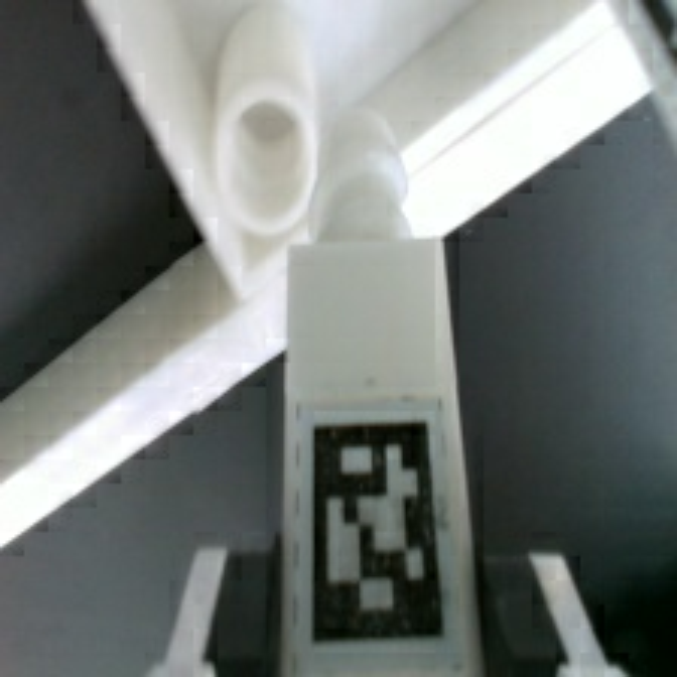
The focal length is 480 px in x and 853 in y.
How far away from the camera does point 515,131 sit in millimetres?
156

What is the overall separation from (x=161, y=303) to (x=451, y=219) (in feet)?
0.383

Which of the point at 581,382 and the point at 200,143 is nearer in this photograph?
the point at 200,143

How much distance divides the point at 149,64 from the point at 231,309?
0.059 m

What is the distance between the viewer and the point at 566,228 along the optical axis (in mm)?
223

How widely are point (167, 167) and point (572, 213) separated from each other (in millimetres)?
176

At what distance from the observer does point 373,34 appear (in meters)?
0.163

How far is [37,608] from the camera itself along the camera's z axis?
0.310 metres

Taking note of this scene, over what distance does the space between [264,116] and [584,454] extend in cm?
25.6

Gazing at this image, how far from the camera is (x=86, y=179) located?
0.585 ft

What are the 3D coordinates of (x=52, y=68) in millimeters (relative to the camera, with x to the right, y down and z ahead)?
(-96, -49, 158)

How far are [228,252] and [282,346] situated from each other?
0.035 m

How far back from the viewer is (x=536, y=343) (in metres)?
0.258

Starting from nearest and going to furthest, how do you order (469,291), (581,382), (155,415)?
(155,415) < (469,291) < (581,382)

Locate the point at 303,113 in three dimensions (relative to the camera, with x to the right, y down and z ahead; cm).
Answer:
(-1.2, -3.7, 14.1)

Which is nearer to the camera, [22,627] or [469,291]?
[469,291]

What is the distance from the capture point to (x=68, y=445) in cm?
19.4

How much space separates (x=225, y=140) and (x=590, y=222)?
171 mm

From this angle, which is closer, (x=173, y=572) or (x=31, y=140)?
(x=31, y=140)

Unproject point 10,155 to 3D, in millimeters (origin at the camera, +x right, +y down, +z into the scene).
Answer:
(-119, -36, 170)

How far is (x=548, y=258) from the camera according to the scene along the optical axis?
0.231 m

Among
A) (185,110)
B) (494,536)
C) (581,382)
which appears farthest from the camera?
(494,536)

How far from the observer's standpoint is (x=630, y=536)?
1.256 ft
